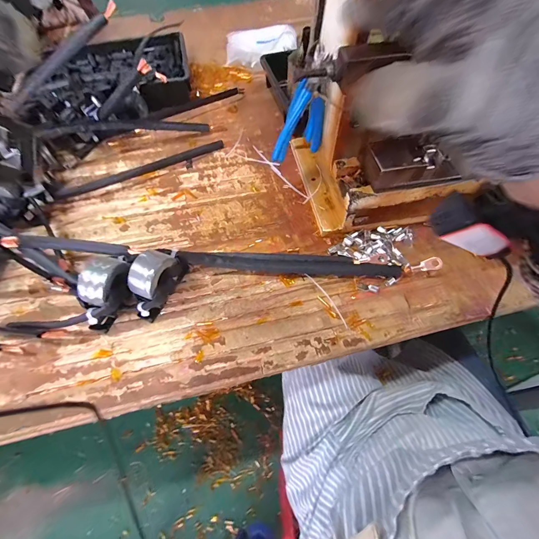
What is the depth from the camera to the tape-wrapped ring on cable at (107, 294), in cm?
38.1
